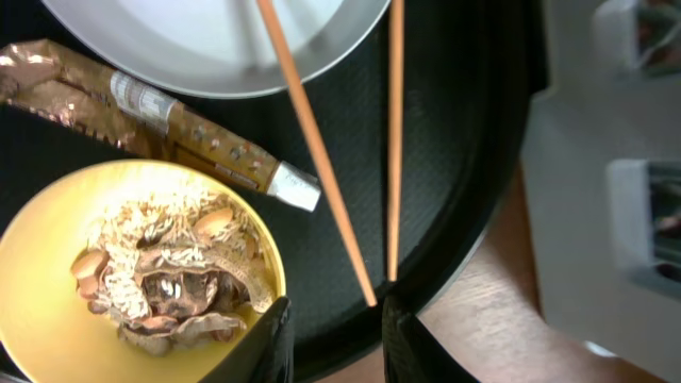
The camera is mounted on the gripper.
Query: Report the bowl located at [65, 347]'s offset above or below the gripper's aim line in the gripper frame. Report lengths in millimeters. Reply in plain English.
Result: In gripper coordinates, the vertical correction needed to align with the bowl located at [65, 347] is 70 millimeters down.
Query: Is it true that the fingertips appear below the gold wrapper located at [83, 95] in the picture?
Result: Yes.
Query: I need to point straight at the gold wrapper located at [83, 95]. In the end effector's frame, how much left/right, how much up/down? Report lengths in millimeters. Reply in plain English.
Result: The sideways and vertical offset from the gripper's axis to the gold wrapper located at [83, 95] is 130 millimeters left and 40 millimeters up.
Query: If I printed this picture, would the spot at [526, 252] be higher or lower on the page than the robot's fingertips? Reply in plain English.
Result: The spot at [526, 252] is higher in the picture.
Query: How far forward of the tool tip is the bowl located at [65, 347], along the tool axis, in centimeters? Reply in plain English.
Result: In the pointing direction, the distance still to close between the jaws and the bowl located at [65, 347] is 4.6 centimeters.
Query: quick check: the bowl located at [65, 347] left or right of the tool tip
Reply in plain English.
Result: Relative to the end effector, the bowl located at [65, 347] falls on the left.
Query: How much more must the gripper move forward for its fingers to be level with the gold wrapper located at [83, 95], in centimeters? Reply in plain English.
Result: The gripper's remaining advance to be level with the gold wrapper located at [83, 95] is 10.6 centimeters.
